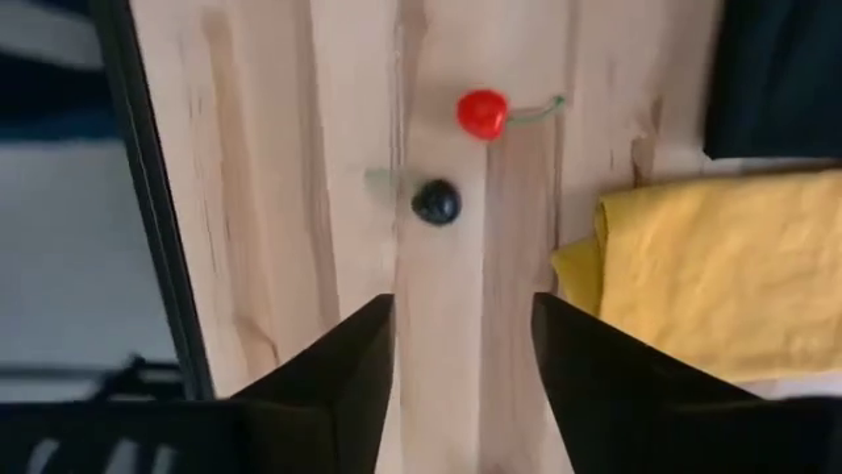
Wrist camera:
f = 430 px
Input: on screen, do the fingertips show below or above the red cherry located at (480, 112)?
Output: below
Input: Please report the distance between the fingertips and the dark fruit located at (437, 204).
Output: 0.116 m
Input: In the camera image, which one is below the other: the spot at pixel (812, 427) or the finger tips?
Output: the spot at pixel (812, 427)
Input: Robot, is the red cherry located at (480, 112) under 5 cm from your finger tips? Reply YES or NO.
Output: NO
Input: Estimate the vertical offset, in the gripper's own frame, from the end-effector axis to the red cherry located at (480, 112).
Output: up 0.040 m
